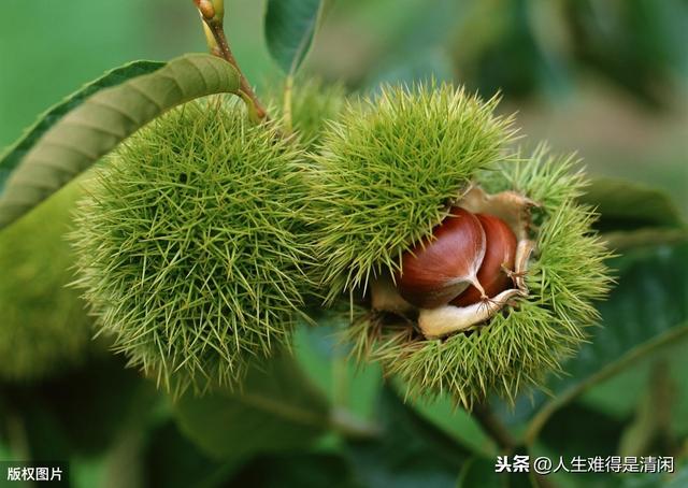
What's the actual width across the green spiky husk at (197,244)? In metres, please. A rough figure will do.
0.08 metres
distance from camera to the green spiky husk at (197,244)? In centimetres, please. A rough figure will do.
32 centimetres
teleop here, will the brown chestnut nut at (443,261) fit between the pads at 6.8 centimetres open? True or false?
true
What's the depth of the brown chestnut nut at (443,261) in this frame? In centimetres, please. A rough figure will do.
33 centimetres
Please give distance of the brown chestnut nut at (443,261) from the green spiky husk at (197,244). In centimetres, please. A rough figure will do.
6 centimetres
